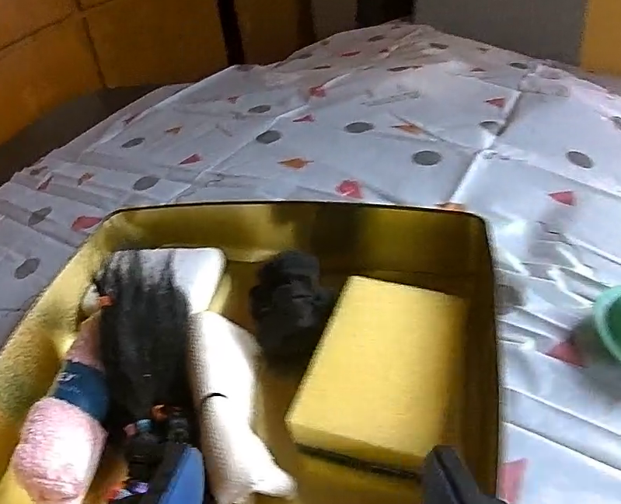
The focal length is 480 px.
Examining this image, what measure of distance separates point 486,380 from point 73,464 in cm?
21.1

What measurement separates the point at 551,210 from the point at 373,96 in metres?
0.284

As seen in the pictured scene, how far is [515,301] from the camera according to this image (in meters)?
0.292

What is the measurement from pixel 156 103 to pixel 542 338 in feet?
2.134

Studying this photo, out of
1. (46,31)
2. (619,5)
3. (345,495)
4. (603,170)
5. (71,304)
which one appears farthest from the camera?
(46,31)

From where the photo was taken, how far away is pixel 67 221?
45.8 centimetres

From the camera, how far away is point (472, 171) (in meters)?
0.418

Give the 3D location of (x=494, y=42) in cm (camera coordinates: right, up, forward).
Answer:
(37.3, 44.7, 87.4)

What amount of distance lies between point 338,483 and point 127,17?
108.6 cm

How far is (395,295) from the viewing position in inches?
10.28

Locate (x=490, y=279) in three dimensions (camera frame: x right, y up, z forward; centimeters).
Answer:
(9.7, -1.3, 24.7)

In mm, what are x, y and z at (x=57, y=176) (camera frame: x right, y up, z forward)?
(-326, 108, 557)

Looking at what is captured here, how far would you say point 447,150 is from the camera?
0.456 metres

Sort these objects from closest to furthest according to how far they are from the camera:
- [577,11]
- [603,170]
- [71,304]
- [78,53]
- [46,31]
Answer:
1. [71,304]
2. [603,170]
3. [577,11]
4. [46,31]
5. [78,53]

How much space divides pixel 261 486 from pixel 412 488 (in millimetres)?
76

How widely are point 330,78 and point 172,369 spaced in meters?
0.532

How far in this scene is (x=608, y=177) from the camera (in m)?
0.415

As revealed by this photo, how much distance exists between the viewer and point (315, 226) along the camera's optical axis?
322mm

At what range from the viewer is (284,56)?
138.3cm

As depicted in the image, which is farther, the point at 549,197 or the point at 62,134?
the point at 62,134

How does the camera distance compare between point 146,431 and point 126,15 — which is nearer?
point 146,431

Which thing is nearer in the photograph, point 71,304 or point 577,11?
point 71,304

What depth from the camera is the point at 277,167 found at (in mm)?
465
